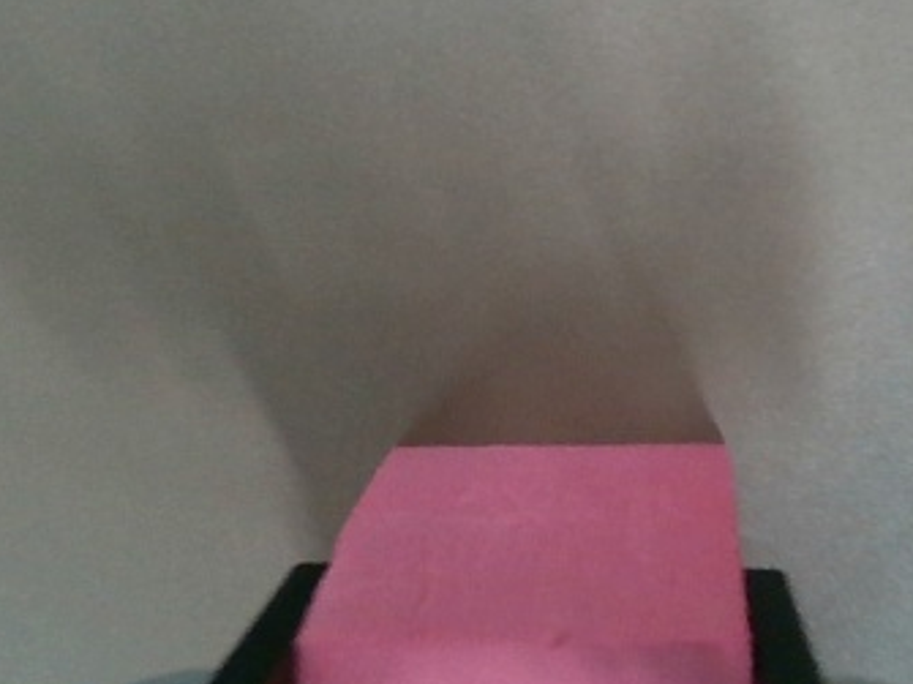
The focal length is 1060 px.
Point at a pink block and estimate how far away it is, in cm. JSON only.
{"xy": [524, 647], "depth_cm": 12.8}
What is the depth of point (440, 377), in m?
0.18
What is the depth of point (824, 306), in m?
0.17
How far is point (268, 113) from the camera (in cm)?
17.6
